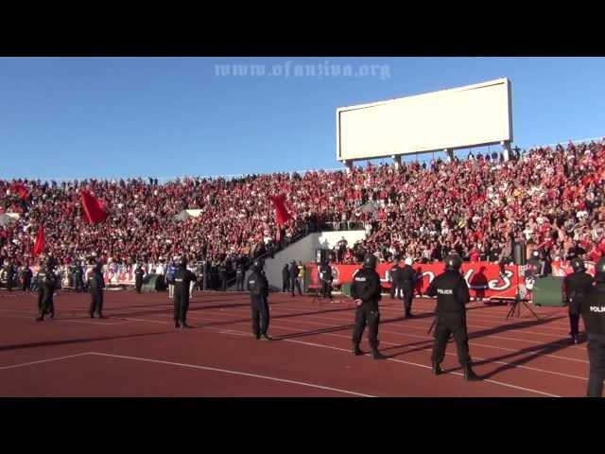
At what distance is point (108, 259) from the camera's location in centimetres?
3478

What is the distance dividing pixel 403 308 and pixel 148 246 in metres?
20.6

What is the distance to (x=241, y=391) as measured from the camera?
7707mm

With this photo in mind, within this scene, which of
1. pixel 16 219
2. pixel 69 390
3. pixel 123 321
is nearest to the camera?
pixel 69 390

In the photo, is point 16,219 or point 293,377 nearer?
point 293,377

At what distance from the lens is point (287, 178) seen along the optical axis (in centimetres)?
3909

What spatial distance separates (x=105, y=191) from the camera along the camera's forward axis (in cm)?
4503

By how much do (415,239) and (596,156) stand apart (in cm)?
882

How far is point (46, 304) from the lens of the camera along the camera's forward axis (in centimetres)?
1658

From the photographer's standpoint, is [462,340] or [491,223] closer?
[462,340]

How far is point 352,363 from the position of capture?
9711 mm

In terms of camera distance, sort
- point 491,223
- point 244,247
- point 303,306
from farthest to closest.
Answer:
point 244,247, point 491,223, point 303,306

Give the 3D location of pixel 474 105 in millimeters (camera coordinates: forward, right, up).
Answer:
(33938, 10428, 7383)

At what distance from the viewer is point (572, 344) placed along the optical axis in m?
11.6

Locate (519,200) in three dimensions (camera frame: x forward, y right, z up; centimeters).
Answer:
(2478, 963, 120)

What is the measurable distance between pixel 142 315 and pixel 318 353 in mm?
9040

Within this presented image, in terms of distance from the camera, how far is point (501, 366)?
9.45 m

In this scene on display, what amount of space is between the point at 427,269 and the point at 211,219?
17.9 meters

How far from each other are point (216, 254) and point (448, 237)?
1357 centimetres

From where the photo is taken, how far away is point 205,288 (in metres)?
30.4

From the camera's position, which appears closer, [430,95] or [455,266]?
[455,266]

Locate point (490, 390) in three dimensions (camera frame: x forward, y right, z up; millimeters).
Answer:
(7844, 2636, -2291)

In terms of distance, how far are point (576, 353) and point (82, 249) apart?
33505mm
